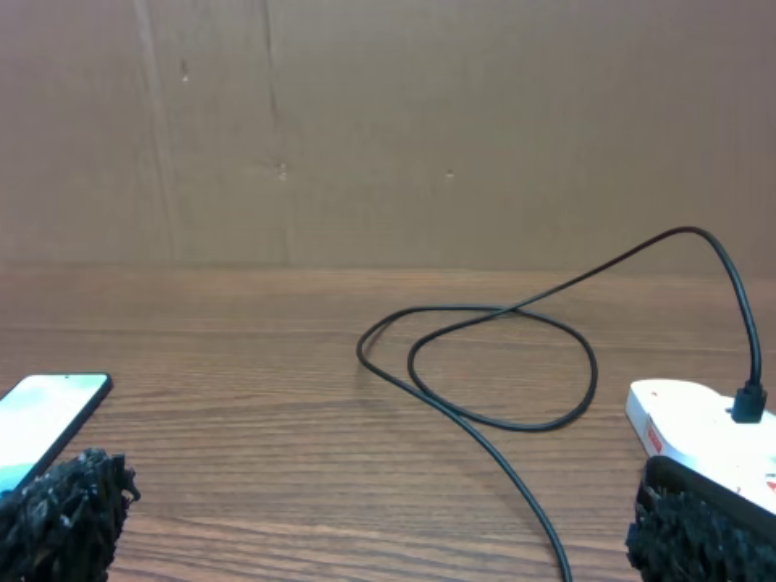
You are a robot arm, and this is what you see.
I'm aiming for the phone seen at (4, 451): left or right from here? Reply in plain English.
From the hand's current position, the phone seen at (4, 451) is to the left.
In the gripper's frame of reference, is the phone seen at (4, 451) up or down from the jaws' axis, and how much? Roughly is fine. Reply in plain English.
The gripper's vertical error to the phone seen at (4, 451), expressed in its own frame, is 18 cm down.
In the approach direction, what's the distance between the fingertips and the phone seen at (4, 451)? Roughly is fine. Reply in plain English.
Depth-wise, along the approach, the phone seen at (4, 451) lies in front of the fingers by 20 cm.
